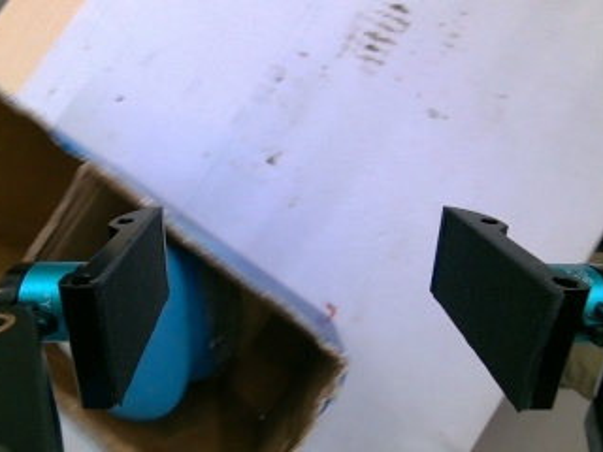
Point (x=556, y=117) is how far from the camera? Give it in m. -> 0.358 meters
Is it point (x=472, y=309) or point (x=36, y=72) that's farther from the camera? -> Point (x=36, y=72)
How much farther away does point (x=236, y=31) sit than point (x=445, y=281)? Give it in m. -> 0.259 meters
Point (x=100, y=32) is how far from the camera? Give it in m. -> 0.376 meters
